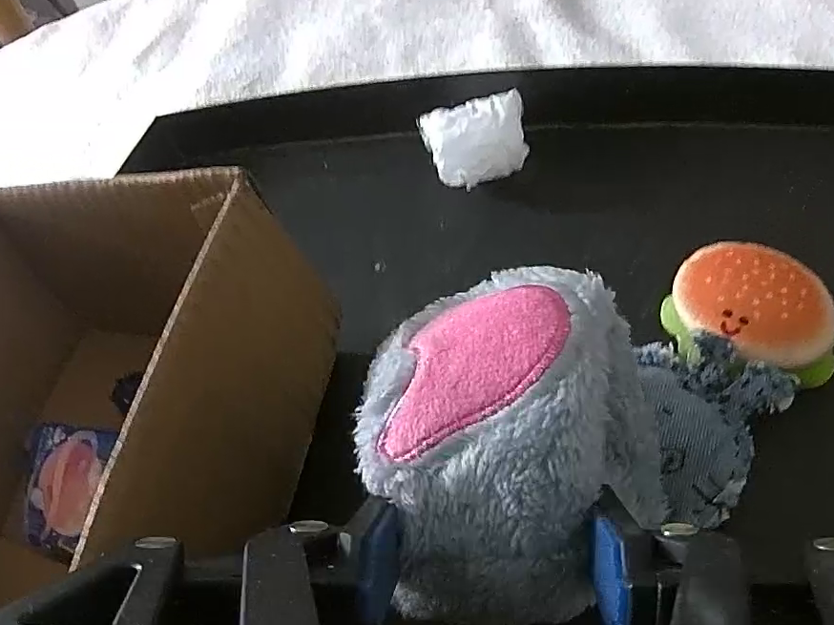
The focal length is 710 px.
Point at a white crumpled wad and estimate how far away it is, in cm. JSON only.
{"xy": [476, 137], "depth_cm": 28.9}
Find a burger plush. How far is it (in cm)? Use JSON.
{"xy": [756, 317], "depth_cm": 21.2}
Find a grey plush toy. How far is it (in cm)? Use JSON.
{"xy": [508, 403], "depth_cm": 12.3}
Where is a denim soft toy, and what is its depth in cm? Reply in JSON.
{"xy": [708, 450], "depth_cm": 20.6}
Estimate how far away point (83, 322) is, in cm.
29.5
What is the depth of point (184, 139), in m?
0.362
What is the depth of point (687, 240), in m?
0.268
